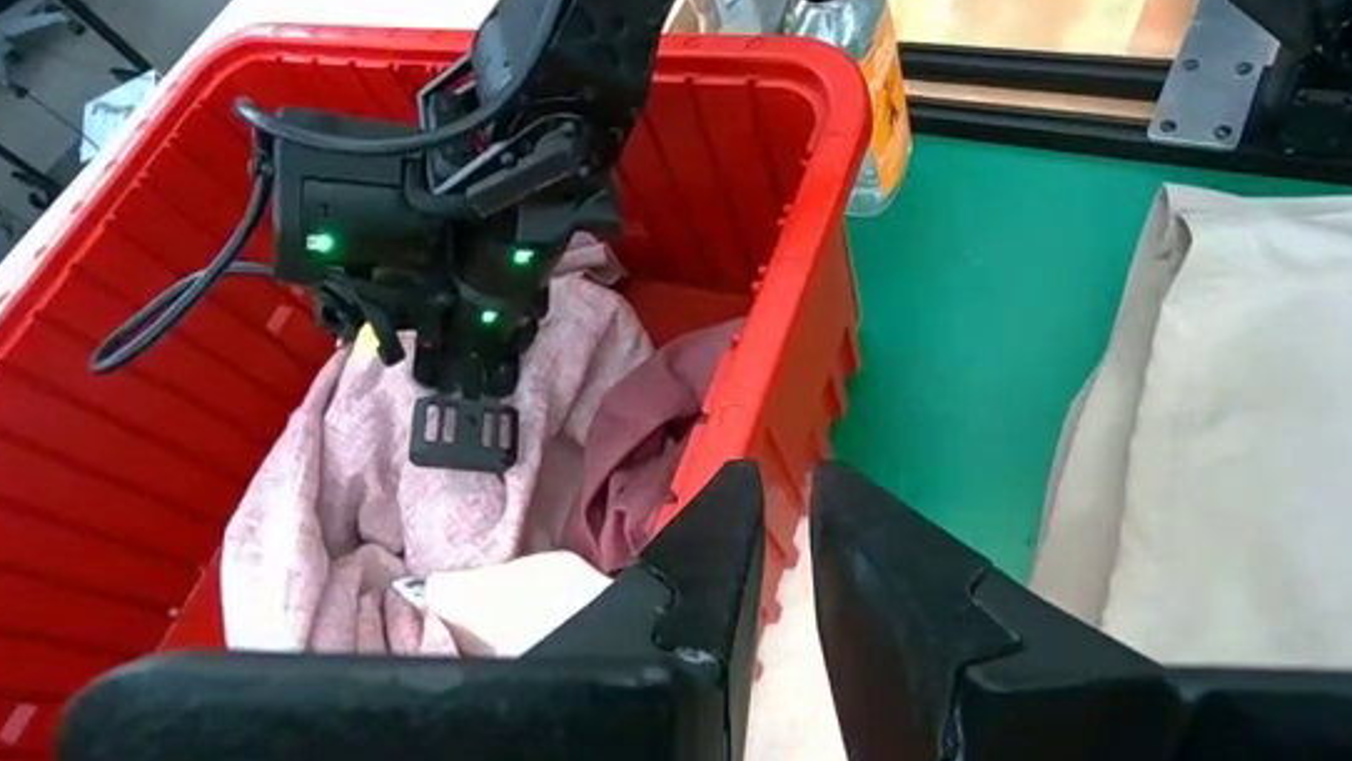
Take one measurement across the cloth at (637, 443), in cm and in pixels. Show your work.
True size ≈ 12.9 cm
Edge pixels: (589, 559), (681, 338)
Size in the image = √((681 − 589)² + (559 − 338)²) = 239 px
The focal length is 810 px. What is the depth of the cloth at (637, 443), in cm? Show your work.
Depth = focal length × true size / size in the image = 810 × 12.9 / 239 = 43.7 cm
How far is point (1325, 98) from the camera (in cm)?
44.3
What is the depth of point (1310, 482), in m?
0.326
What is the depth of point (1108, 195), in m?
0.517
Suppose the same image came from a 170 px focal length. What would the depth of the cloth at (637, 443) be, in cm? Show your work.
Depth = focal length × true size / size in the image = 170 × 12.9 / 239 = 9.2 cm
